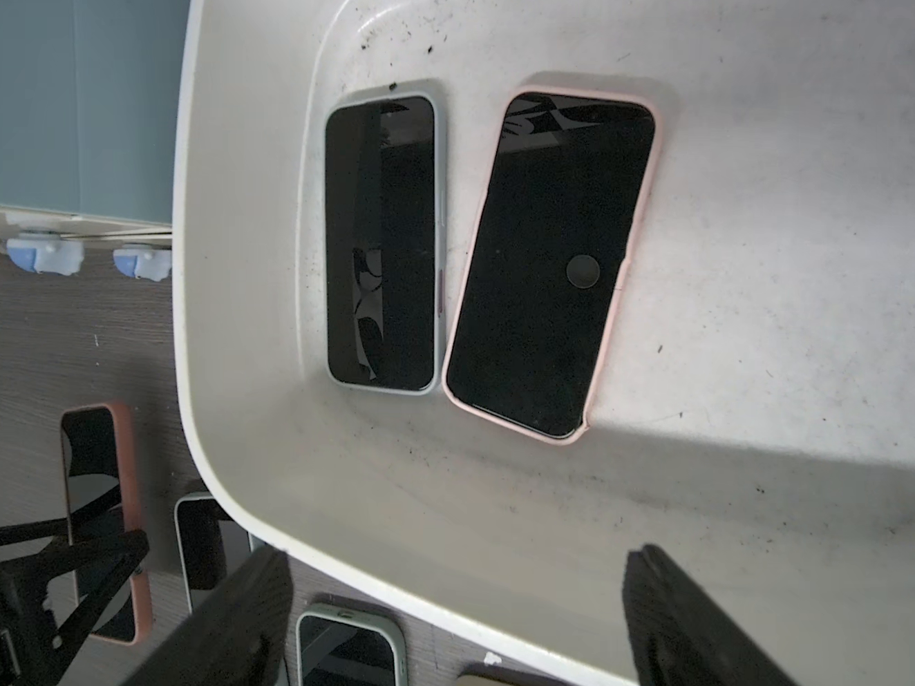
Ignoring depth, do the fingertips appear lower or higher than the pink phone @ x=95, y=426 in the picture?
lower

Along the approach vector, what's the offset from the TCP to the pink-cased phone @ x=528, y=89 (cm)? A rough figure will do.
17

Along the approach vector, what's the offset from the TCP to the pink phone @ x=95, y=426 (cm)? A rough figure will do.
20

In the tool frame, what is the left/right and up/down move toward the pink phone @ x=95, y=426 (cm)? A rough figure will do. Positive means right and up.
[-28, -14]

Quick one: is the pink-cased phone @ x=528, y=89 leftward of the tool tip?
no

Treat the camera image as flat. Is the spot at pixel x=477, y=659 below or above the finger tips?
below

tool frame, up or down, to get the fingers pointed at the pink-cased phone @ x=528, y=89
up

